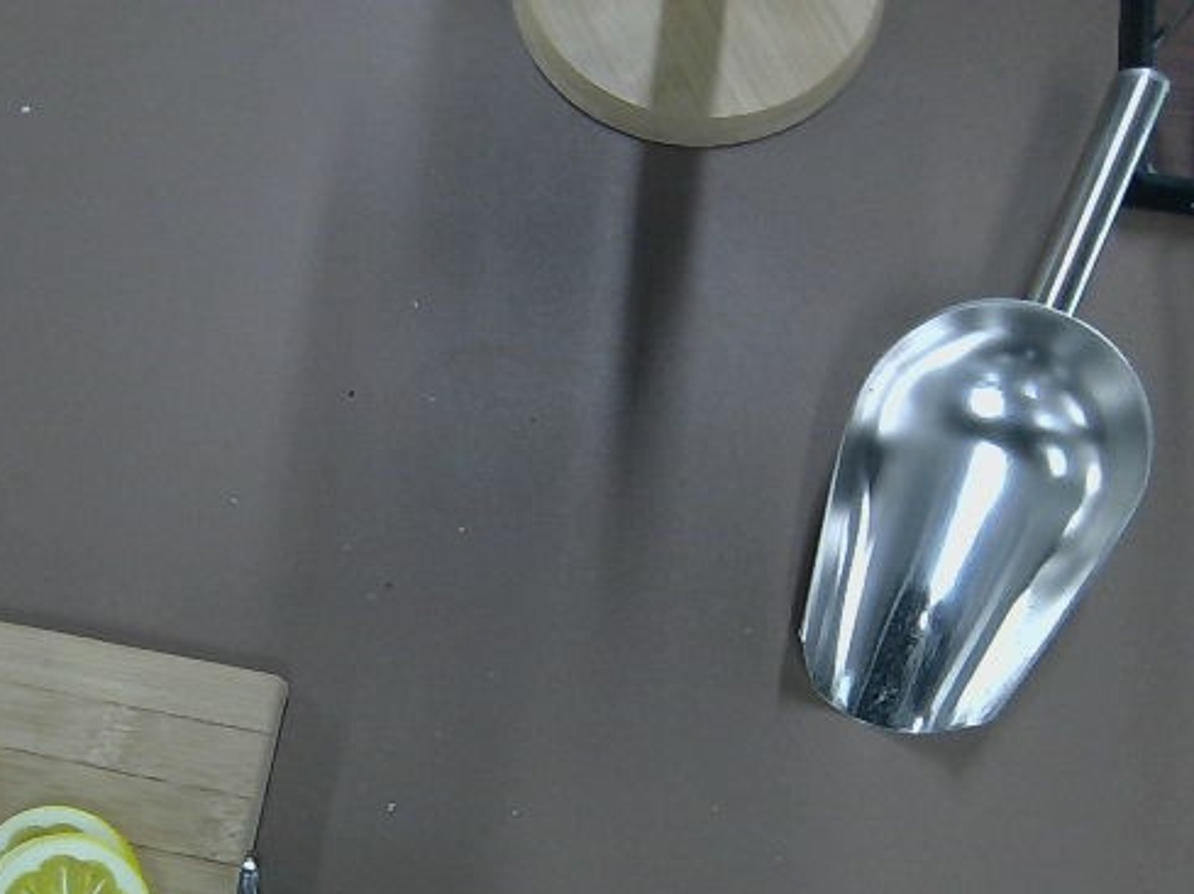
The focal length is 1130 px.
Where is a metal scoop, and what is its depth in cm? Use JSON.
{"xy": [980, 541], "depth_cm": 38.2}
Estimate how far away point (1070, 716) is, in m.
0.395
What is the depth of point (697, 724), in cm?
39.9
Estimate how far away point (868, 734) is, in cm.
39.6
